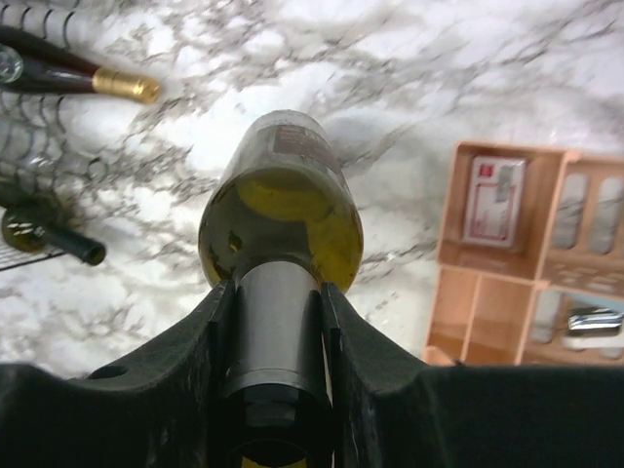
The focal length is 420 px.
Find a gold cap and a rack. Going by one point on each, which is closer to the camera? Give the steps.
Gold cap: pixel (132, 87), depth ≈ 42.3 cm
Rack: pixel (577, 255), depth ≈ 32.4 cm
Depths: 32.4 < 42.3
Answer: rack
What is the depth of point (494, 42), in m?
0.329
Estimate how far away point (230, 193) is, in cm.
17.0
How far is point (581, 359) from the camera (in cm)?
32.5
